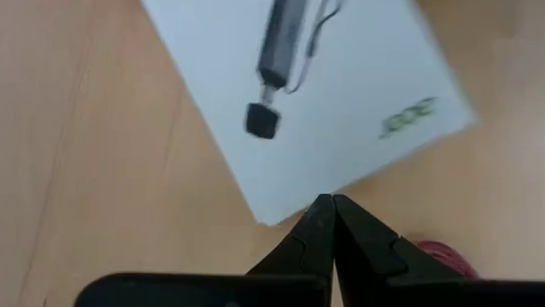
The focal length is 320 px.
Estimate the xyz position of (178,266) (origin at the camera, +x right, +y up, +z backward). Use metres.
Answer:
(-0.041, -0.049, -0.142)

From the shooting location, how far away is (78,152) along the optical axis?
14.3 cm

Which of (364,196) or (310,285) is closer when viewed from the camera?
(310,285)

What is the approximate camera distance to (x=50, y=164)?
143 mm

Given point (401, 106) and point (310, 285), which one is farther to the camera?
point (401, 106)

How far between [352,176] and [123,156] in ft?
0.32

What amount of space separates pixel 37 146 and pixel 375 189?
148 millimetres

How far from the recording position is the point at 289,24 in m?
0.12

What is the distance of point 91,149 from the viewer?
0.467 ft

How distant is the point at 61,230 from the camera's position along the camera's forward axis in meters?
0.14

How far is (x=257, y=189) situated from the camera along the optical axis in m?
0.13

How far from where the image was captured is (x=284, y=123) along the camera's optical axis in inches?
4.92

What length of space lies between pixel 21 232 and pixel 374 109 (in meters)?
0.16

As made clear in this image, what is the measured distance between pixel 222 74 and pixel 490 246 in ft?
0.46

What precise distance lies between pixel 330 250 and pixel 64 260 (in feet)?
0.42

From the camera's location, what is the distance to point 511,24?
139 mm

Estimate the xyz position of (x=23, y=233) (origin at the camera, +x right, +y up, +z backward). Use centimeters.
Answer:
(-10.6, -3.4, -14.3)

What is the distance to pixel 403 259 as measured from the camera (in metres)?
0.06

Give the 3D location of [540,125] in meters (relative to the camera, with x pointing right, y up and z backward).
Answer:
(0.124, 0.013, -0.139)

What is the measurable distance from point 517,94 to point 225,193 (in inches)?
5.50

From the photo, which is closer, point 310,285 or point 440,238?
point 310,285
